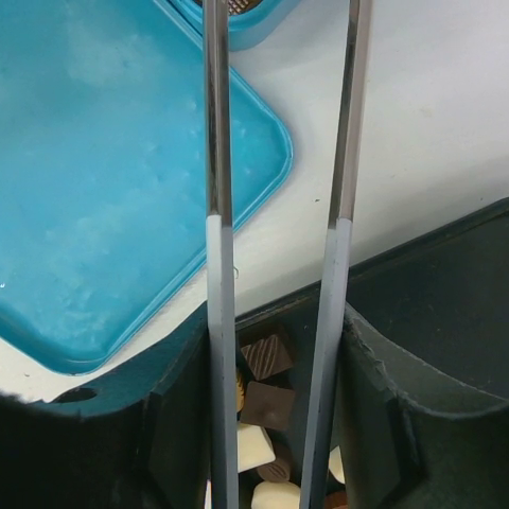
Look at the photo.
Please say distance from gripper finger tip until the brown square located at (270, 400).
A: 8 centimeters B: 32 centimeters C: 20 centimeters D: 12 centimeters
D
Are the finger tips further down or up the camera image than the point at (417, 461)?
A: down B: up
B
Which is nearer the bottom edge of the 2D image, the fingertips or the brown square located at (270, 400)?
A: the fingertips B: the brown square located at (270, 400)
B
